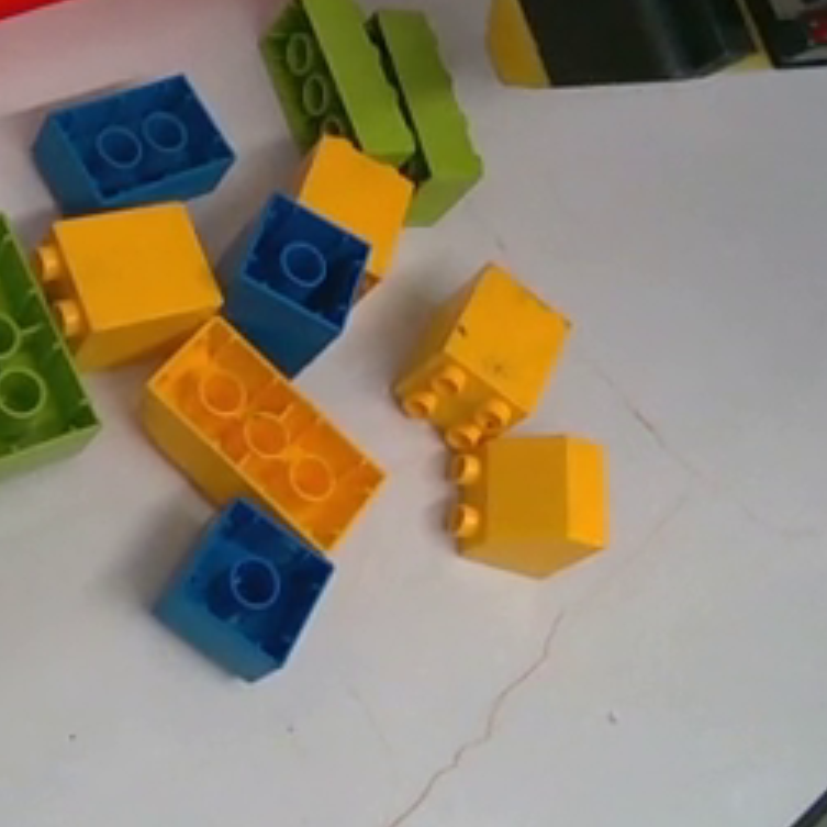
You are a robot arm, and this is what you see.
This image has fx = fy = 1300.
If you covered the half of the photo that does show the small blue brick at (x=242, y=598), which half would stay visible, right or left?
right
If I add a logo on one half, which half keeps it off the small blue brick at (x=242, y=598), right or left?
right
